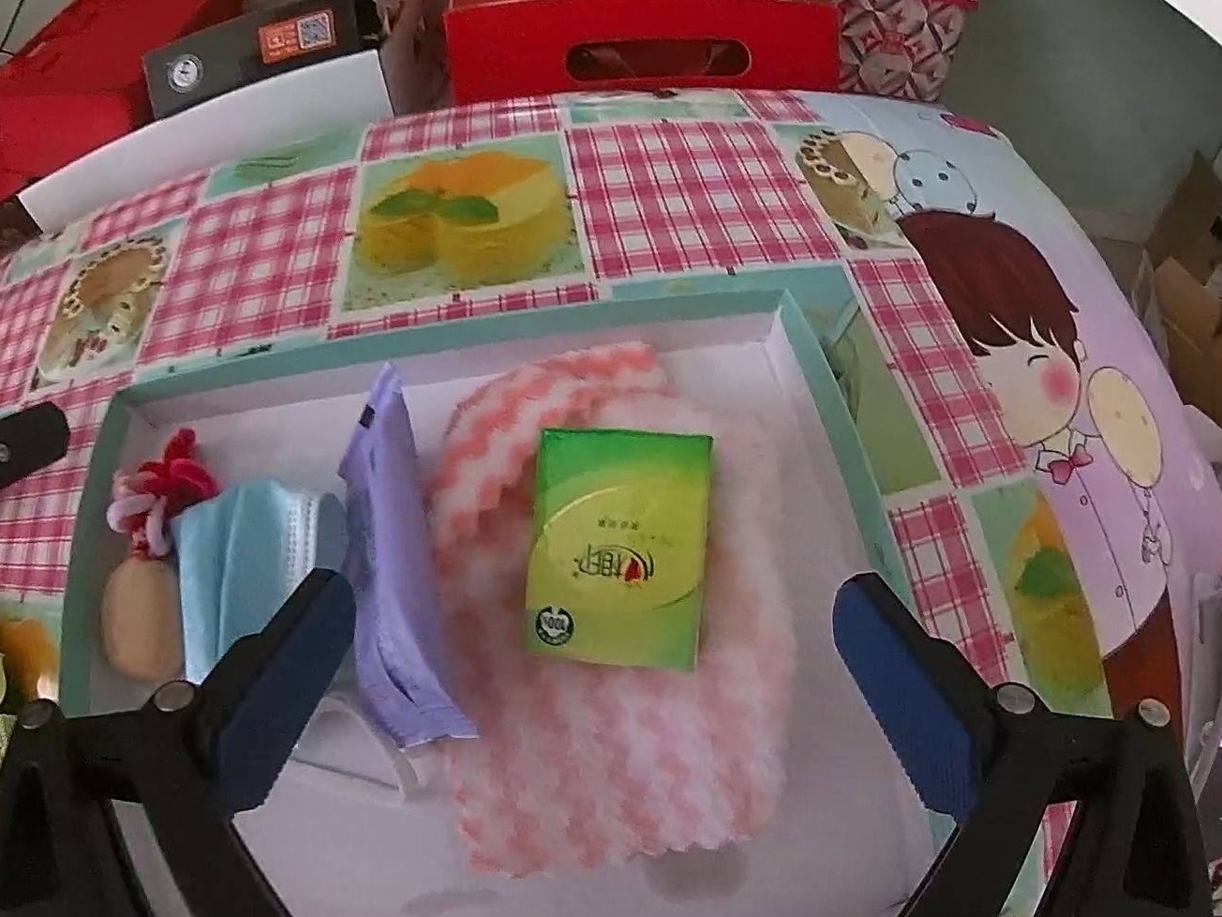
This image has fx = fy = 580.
Operator: Reading across the image the way English is read, which one comes later, the green packet near x=623, y=499 or the blue face mask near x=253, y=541? Format: JSON
Robot: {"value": "the green packet"}
Operator: Working rightmost-first in the camera view, which should be grasped before the other, the blue face mask or the green packet near x=623, y=499? Format: JSON
Robot: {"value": "the green packet"}
